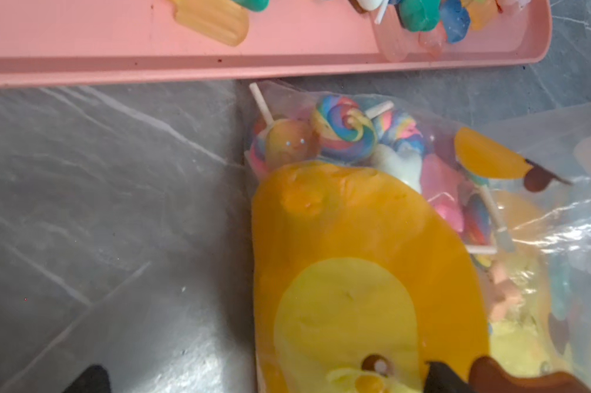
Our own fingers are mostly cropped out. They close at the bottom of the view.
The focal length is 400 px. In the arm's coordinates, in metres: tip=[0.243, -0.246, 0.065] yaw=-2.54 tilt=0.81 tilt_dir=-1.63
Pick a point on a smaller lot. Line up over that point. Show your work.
Smaller lot: at (346, 128)
Spot straight below the gripper: (196, 338)
Error right in the image: about 0.039 m
Error up in the image: about 0.066 m
Image right, in the arm's axes = (cos(yaw), sin(yaw)) = (cos(-2.54), sin(-2.54)) = (-0.824, -0.566)
Image up, in the arm's axes = (-sin(yaw), cos(yaw)) = (0.566, -0.824)
Move = error right * image right + error up * image up = 0.039 * (-0.824, -0.566) + 0.066 * (0.566, -0.824) = (0.005, -0.076) m
New position = tip + move = (0.243, -0.246) + (0.005, -0.076) = (0.248, -0.322) m
Length of the move = sqrt(0.005^2 + (-0.076)^2) = 0.076 m
Lined up before the move (within 0.02 m)? 0.076 >= 0.02, so no
